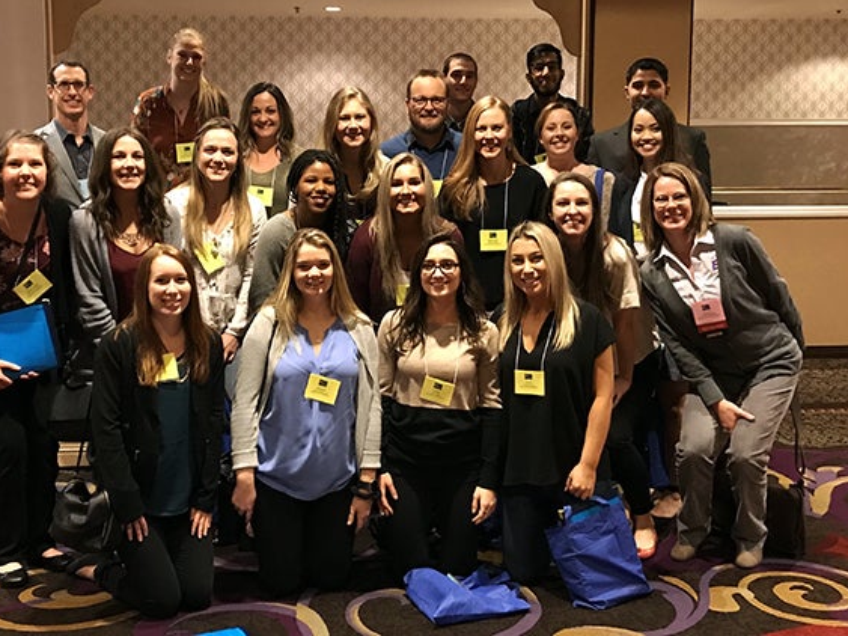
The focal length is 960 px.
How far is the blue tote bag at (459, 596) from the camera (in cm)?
280.1
